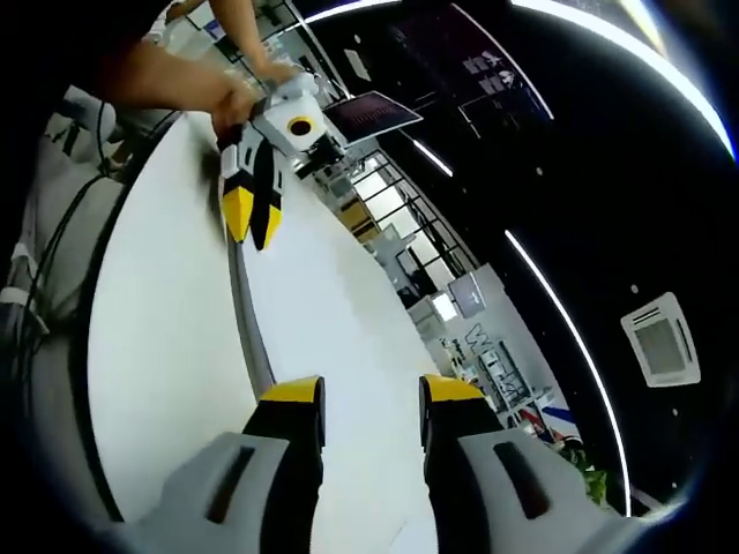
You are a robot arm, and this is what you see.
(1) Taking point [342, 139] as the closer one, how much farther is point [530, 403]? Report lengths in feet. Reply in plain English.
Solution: Around 10.0 ft, I think.
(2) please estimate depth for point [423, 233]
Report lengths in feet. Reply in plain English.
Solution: About 17.8 ft from the camera.
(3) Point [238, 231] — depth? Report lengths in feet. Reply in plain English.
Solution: Around 0.6 ft.
